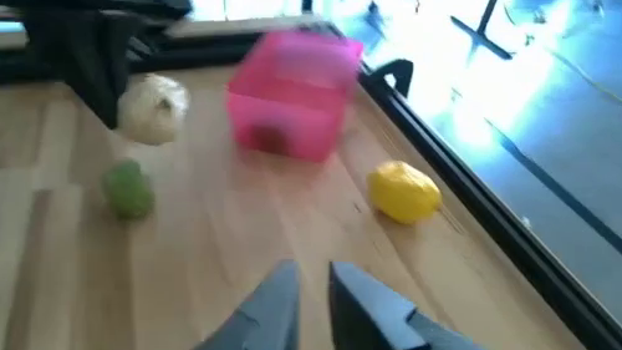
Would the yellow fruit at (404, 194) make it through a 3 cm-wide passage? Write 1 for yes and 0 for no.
0
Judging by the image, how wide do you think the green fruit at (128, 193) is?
Approximately 3.9 cm.
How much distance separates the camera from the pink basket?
Approximately 54.4 cm.
